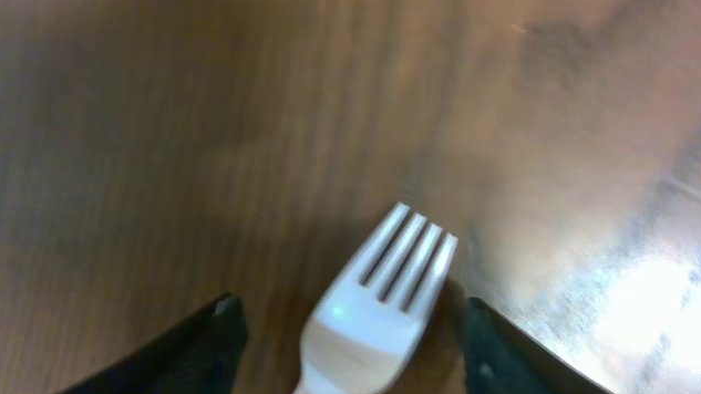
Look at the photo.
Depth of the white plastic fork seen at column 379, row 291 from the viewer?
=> 9.9 cm
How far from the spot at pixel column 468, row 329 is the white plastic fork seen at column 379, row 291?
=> 2.5 cm
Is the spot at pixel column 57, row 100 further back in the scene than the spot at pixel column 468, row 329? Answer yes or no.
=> yes
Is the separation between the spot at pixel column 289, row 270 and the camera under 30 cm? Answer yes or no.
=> yes
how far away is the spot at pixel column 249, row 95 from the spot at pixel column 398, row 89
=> 4.3 cm
